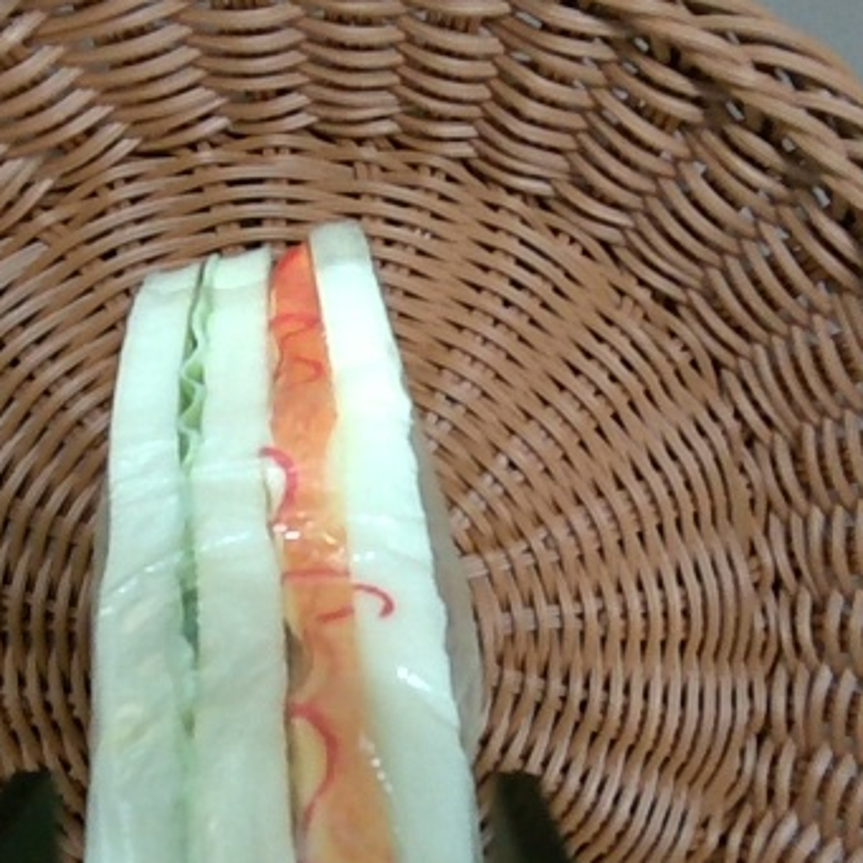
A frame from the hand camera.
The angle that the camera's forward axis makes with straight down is 8 deg.
